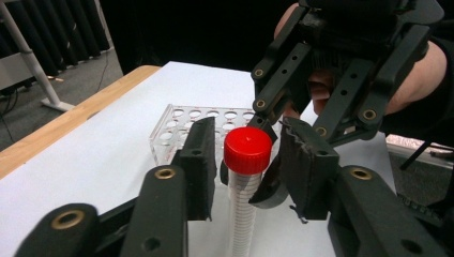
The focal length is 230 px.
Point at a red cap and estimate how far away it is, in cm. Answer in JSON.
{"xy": [247, 144], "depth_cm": 10.3}
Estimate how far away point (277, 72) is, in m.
0.142
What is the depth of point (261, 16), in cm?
101.2
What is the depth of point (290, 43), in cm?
15.0
